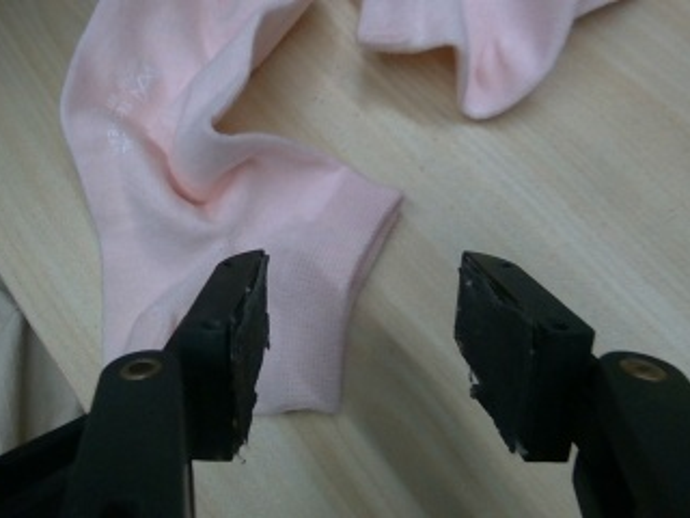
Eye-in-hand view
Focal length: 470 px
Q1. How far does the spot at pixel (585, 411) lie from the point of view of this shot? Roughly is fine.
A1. Approx. 72 mm

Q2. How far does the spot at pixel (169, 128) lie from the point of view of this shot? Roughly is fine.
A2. Approx. 150 mm

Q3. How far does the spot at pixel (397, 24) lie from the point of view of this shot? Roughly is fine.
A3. Approx. 134 mm

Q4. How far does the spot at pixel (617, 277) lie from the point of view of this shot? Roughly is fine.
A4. Approx. 133 mm

